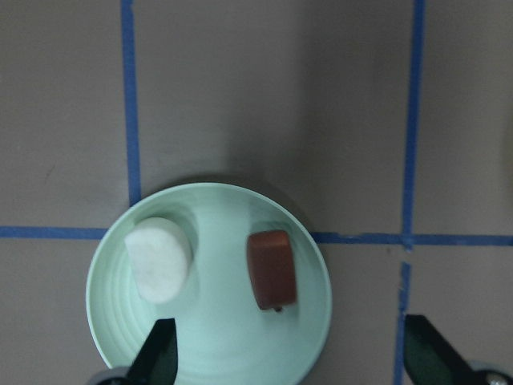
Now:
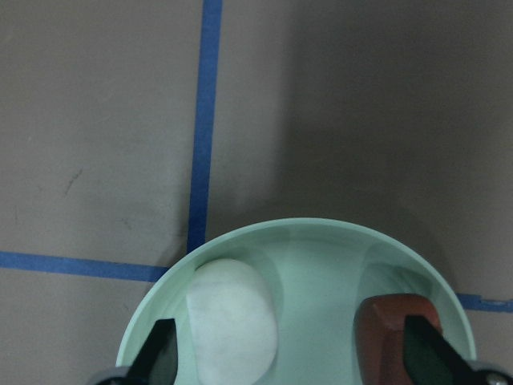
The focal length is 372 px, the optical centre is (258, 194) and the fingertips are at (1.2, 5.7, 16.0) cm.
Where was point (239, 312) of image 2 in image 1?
[159, 245]
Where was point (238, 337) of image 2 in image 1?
[160, 262]
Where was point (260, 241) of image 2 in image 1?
[176, 204]
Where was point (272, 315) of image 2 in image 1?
[181, 247]
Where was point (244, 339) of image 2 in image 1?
[164, 264]
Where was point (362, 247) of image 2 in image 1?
[245, 204]
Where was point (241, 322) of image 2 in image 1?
[161, 252]
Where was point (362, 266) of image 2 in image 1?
[249, 219]
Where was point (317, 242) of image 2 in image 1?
[215, 204]
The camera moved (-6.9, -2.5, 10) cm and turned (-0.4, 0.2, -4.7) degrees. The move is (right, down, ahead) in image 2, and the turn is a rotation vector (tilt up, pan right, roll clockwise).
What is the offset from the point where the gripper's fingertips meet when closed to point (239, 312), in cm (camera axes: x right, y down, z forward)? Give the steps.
In image 1: (159, 245)
Lens distortion: small
With the camera's turn undone = (159, 245) rotated by (0.4, -0.2, 4.7) degrees = (154, 234)
Shift in x = 154 - 239 = -85 px
Pixels from centre = 154 - 258 = -104 px
Depth = (focal length * move right - pixels from centre * move ahead) / shift = (372 * (-6.9) - (-104) * 10) / (-85) = (-2566.8 - (-1040)) / (-85) = -1526.8 / (-85) = 18.0 cm
Right of the camera = (x - centre x) * depth / focal length = (239 - 258) * 18.0 / 372 = -0.9 cm
Down from the camera = (y - centre y) * depth / focal length = (312 - 194) * 18.0 / 372 = 5.7 cm
From the fingertips = (right, down, depth) - fingertips = (-0.9, 5.7, 18.0) - (1.2, 5.7, 16.0) = (-2.1, 0.0, 2.0) cm
Is that point where the fingertips would close? no
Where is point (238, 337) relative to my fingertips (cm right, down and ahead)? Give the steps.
In image 1: (160, 262)
Lens distortion: small
With the camera's turn undone = (160, 262) rotated by (0.4, -0.2, 4.7) degrees = (154, 251)
Shift in y = 251 - 337 = -86 px
Pixels from centre = 251 - 194 = 57 px
Depth = (focal length * move down - pixels from centre * move ahead) / shift = (372 * (-2.5) - 57 * 10) / (-86) = (-930 - 570) / (-86) = -1500 / (-86) = 17.4 cm
Right of the camera = (x - centre x) * depth / focal length = (238 - 258) * 17.4 / 372 = -0.9 cm
Down from the camera = (y - centre y) * depth / focal length = (337 - 194) * 17.4 / 372 = 6.7 cm
From the fingertips = (right, down, depth) - fingertips = (-0.9, 6.7, 17.4) - (1.2, 5.7, 16.0) = (-2.1, 1.0, 1.4) cm
Is that point where the fingertips would close? maybe
